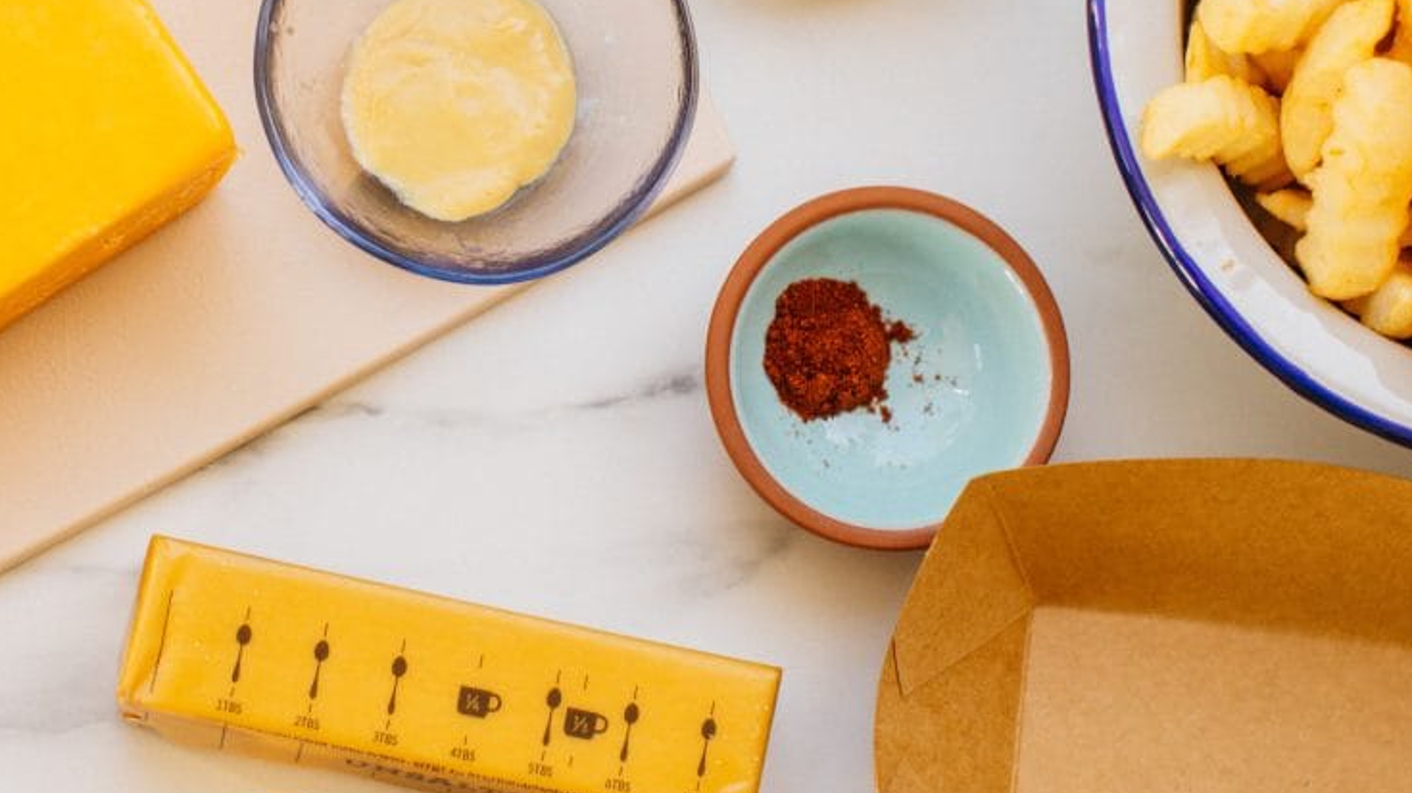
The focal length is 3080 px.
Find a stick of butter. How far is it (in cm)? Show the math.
Location: (448, 692)
Edges: (133, 626), (763, 759)
Size in the image = sqrt((763 - 133)**2 + (759 - 626)**2) = 644 px
Physical size ~ 11.9 cm
Depth = focal length * physical size / size in the image = 3080 * 11.9 / 644 = 56.9 cm
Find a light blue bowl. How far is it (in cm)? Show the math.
Location: (932, 375)
Edges: (771, 504), (1009, 237)
Size in the image = sqrt((1009 - 771)**2 + (504 - 237)**2) = 358 px
Physical size ~ 7.0 cm
Depth = focal length * physical size / size in the image = 3080 * 7.0 / 358 = 60.2 cm
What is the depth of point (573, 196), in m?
0.590
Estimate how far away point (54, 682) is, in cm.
58.8
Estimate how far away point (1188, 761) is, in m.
0.572
